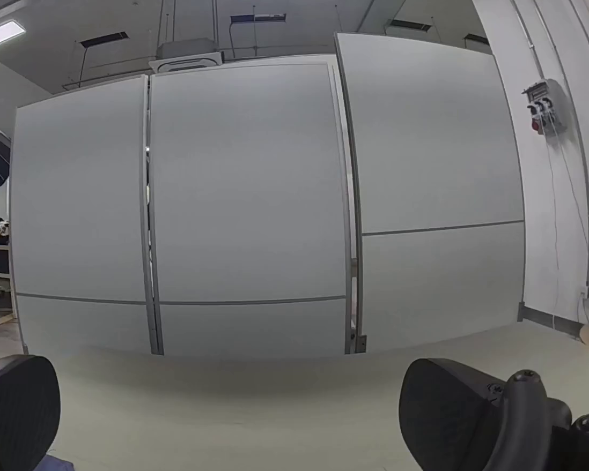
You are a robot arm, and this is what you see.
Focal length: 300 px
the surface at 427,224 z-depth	1525 millimeters.
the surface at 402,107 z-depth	1495 millimeters.
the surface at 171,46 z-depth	3668 millimeters.
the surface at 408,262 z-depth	1516 millimeters.
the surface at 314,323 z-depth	1487 millimeters.
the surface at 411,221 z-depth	1512 millimeters.
